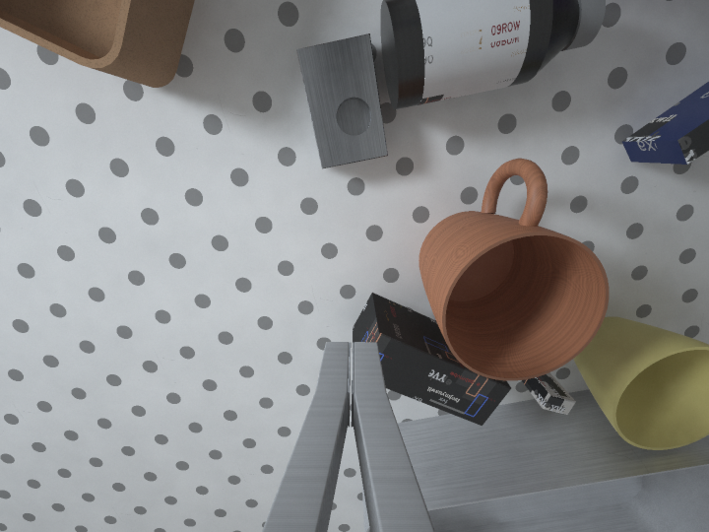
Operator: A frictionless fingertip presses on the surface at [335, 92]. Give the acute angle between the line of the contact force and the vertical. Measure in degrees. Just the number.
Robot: 0
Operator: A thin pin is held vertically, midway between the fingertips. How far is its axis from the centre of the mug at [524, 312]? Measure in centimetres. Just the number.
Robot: 9.7
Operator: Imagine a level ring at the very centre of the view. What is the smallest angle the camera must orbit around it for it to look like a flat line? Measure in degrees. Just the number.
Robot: 70
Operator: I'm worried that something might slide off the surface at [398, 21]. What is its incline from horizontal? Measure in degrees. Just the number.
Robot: 23
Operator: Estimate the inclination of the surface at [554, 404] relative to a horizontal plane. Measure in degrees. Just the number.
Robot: 0
